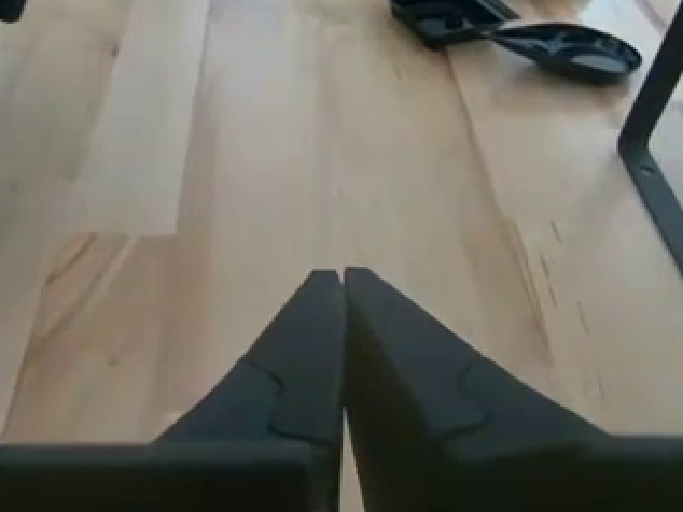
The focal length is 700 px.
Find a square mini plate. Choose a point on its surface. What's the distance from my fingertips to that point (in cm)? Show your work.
Where the fingertips would meet: at (347, 299), depth ≈ 10.9 cm
Square mini plate: at (449, 11), depth ≈ 41.0 cm
Ahead = object depth - fingertip depth = 41.0 - 10.9 = 30.1 cm
Right of the fingertips ≈ 8.9 cm
Down from the fingertips ≈ -11.8 cm
Straight-line distance = sqrt(ahead^2 + right^2 + down^2) = sqrt(30.1^2 + 8.9^2 + (-11.8)^2) = 33.5 cm
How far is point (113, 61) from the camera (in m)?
0.377
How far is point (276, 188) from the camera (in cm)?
30.8
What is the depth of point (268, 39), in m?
0.399
